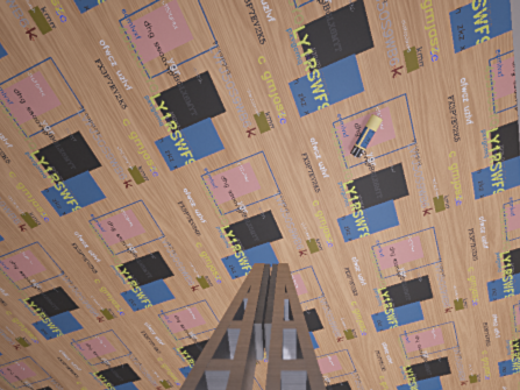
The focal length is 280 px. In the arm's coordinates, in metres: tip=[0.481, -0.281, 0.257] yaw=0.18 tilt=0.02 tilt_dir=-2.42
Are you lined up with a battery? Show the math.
Battery: pixel (365, 135)
Spot straight below the gripper: (290, 161)
Offset right in the picture ≈ 0.089 m
Offset up in the picture ≈ 0.035 m
Picture right, in the arm's axes = (cos(yaw), sin(yaw)) = (cos(0.18), sin(0.18)) = (0.984, 0.179)
Picture up, in the arm's axes = (-sin(yaw), cos(yaw)) = (-0.179, 0.984)
Move = offset right × picture right + offset up × picture up = 0.089 × (0.984, 0.179) + 0.035 × (-0.179, 0.984) = (0.081, 0.050) m
Target = tip + move = (0.481, -0.281) + (0.081, 0.050) = (0.562, -0.231) m
Distance to move = √(0.081² + 0.050²) = 0.095 m
Lined up (within 0.02 m)? 0.095 ≥ 0.02, so no
